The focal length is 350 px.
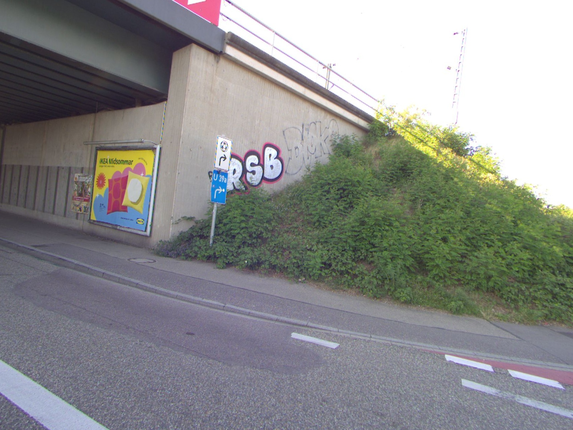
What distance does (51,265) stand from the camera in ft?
25.4

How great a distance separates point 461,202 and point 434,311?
3796 mm

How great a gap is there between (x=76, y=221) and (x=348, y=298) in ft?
37.6

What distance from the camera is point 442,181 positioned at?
11.1m

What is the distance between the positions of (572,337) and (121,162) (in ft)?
41.9

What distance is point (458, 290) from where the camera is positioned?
8.11 meters

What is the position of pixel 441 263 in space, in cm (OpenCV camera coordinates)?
(343, 104, 804)

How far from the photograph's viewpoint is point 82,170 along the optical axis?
532 inches

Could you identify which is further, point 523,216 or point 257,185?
point 257,185

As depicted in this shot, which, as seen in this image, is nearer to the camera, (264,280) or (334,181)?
(264,280)

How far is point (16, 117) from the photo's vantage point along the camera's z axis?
1853cm

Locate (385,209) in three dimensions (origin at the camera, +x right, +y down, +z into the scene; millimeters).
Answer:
(2648, -147, 9720)

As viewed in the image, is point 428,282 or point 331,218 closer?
point 428,282

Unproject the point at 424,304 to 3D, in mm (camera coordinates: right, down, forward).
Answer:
(2962, 1864, 7744)

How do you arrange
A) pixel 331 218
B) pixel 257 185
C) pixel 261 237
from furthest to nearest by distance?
pixel 257 185 → pixel 331 218 → pixel 261 237

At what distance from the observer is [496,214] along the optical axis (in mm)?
10558

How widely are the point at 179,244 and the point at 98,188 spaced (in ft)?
15.5

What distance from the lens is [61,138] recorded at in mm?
14716

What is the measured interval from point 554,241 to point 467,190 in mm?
2933

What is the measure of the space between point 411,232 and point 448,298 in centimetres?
166

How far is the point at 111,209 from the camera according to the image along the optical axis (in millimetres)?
11997

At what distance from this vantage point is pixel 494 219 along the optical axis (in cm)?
950

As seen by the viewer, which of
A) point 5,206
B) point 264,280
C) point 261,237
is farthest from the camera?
point 5,206
